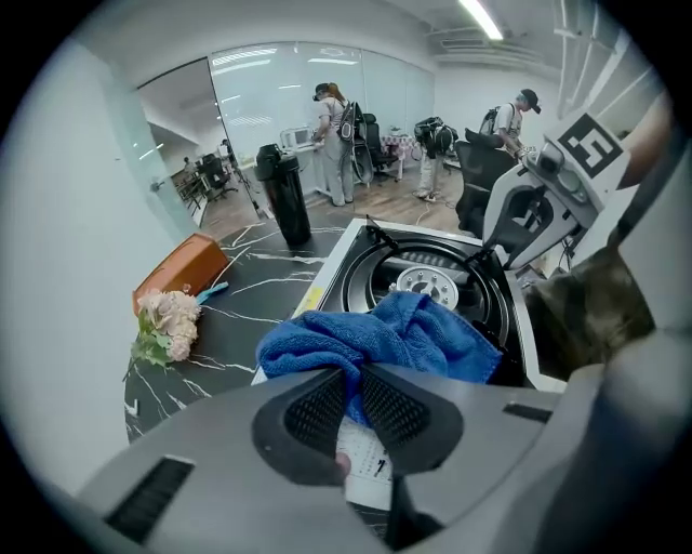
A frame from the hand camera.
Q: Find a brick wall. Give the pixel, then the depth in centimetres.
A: This photo doesn't show any brick wall.
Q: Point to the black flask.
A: (283, 195)
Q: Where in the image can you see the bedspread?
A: I can't spot any bedspread.
